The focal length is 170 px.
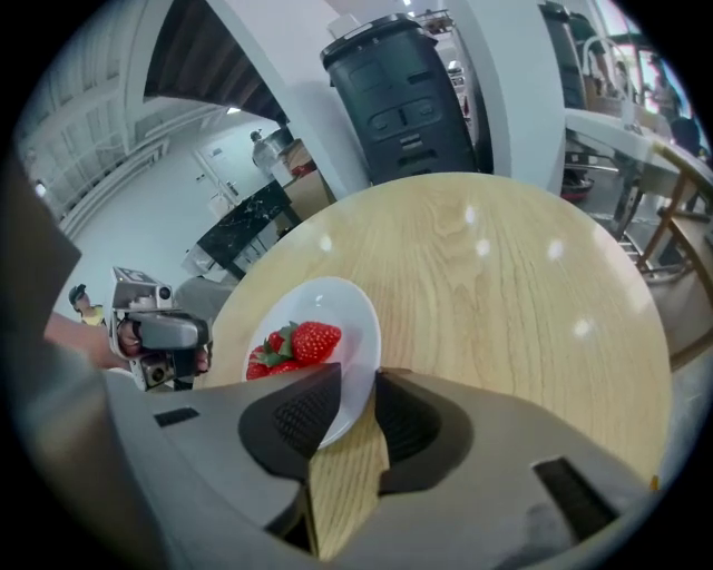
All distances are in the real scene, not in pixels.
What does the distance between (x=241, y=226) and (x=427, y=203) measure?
2.131ft

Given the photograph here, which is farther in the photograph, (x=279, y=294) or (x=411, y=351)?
(x=279, y=294)

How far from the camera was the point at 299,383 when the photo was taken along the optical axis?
0.073 m

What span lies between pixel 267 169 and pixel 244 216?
1144 millimetres

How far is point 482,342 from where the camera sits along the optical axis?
8.4cm

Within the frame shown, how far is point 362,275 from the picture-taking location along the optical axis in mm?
169

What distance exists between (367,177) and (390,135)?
0.364 metres

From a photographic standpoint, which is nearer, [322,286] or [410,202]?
[322,286]

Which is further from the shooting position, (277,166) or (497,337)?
(277,166)

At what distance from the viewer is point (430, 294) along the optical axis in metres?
0.122

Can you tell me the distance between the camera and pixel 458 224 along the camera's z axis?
158mm

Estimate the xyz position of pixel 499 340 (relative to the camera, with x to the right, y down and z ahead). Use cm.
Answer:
(8.5, 3.6, 8.0)

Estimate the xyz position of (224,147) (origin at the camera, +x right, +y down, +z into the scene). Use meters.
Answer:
(-1.970, -1.982, 1.702)

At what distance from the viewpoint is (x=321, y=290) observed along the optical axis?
154mm

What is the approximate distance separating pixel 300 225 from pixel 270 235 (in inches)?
36.07

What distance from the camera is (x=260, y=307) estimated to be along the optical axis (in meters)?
0.216

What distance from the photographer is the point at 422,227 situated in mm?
178

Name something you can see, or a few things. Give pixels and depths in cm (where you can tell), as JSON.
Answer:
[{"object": "black bin", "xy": [406, 96]}, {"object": "strawberries", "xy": [302, 344], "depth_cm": 11.8}]
